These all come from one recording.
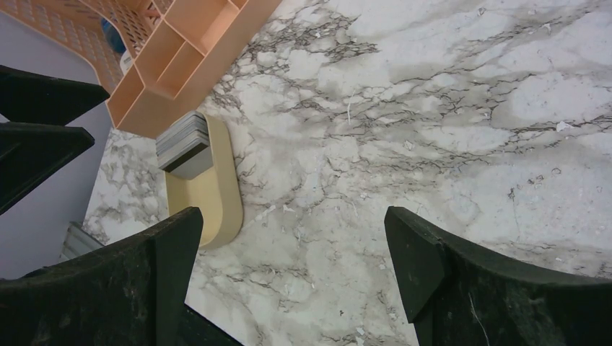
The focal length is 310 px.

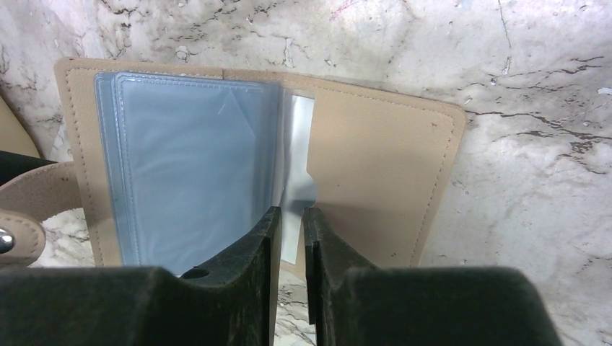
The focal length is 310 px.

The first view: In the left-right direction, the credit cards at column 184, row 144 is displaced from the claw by 15.3 centimetres left.
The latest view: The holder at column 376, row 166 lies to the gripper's right.
